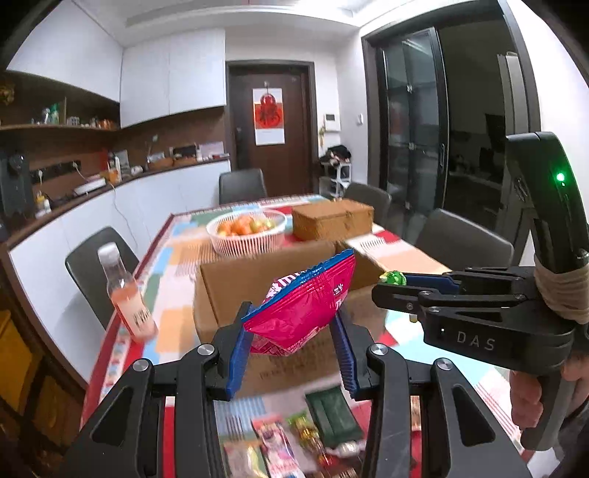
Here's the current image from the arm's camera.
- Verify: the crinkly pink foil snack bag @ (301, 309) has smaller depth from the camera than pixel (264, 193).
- yes
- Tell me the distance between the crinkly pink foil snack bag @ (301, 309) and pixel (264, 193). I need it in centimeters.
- 175.7 centimeters
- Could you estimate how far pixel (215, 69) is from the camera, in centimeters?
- 141.9 centimeters
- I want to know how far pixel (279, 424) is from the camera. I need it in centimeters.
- 22.2 centimeters
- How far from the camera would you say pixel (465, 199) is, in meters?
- 1.591 meters
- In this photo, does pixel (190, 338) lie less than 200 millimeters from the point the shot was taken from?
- no
